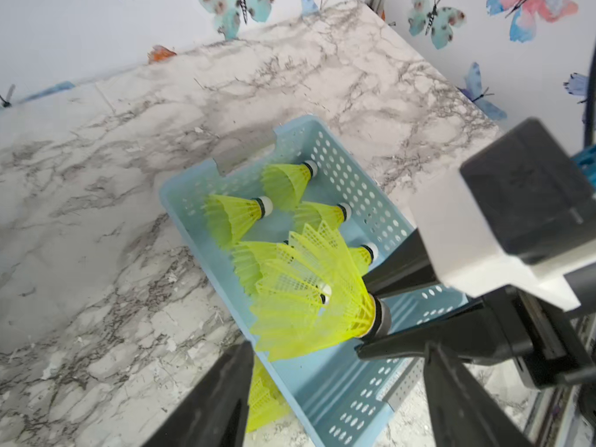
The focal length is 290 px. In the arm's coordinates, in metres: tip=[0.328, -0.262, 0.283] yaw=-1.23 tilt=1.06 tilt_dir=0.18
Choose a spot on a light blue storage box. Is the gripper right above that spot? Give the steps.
Light blue storage box: at (342, 393)
Where the gripper would land: (277, 378)
Gap right in the image ≈ 0.079 m
Gap up in the image ≈ -0.011 m
Image right, in the arm's axes = (cos(yaw), sin(yaw)) = (cos(-1.23), sin(-1.23)) = (0.334, -0.942)
Image up, in the arm's axes = (-sin(yaw), cos(yaw)) = (0.942, 0.334)
Move = gap right × image right + gap up × image up = 0.079 × (0.334, -0.942) + (-0.011) × (0.942, 0.334) = (0.016, -0.078) m
New position = tip + move = (0.328, -0.262) + (0.016, -0.078) = (0.344, -0.340) m
Distance to move = √(0.016² + (-0.078)²) = 0.080 m
Lined up (within 0.02 m)? 0.080 ≥ 0.02, so no
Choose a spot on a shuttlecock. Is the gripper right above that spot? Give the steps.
Shuttlecock: at (234, 214)
Where the gripper would land: (277, 378)
Gap right in the image ≈ -0.062 m
Gap up in the image ≈ 0.150 m
Image right, in the arm's axes = (cos(yaw), sin(yaw)) = (cos(-1.23), sin(-1.23)) = (0.334, -0.942)
Image up, in the arm's axes = (-sin(yaw), cos(yaw)) = (0.942, 0.334)
Move = gap right × image right + gap up × image up = -0.062 × (0.334, -0.942) + 0.150 × (0.942, 0.334) = (0.121, 0.109) m
New position = tip + move = (0.328, -0.262) + (0.121, 0.109) = (0.449, -0.153) m
Distance to move = √(0.121² + 0.109²) = 0.163 m
Lined up (within 0.02 m)? 0.163 ≥ 0.02, so no
